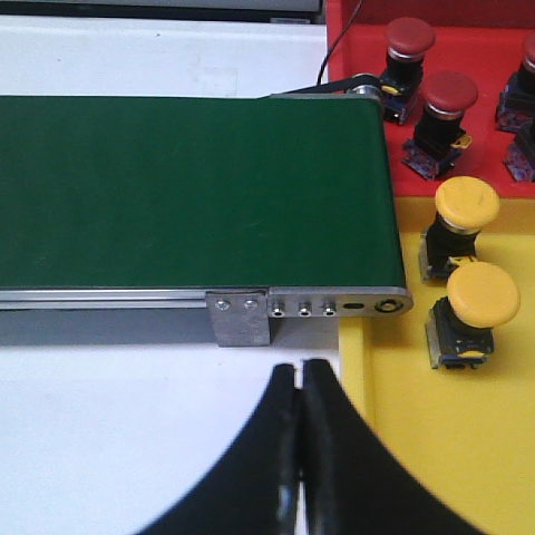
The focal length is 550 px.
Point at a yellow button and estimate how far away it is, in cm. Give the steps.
Position in the image: (483, 292)
Opposite edges: (448, 294), (518, 294)
Apparent span = 518 − 448 = 70 px
Physical span ≈ 3.6 cm
Depth = focal length × physical span / apparent span = 550 × 3.6 / 70 = 28.3 cm
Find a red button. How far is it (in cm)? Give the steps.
Position in the image: (410, 36)
Opposite edges: (386, 36), (435, 36)
Apparent span = 435 − 386 = 49 px
Physical span ≈ 3.6 cm
Depth = focal length × physical span / apparent span = 550 × 3.6 / 49 = 40.4 cm
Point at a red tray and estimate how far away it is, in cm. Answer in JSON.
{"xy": [479, 33], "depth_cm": 53.2}
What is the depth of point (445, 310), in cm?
32.2
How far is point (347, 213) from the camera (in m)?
0.33
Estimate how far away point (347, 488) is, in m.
0.07
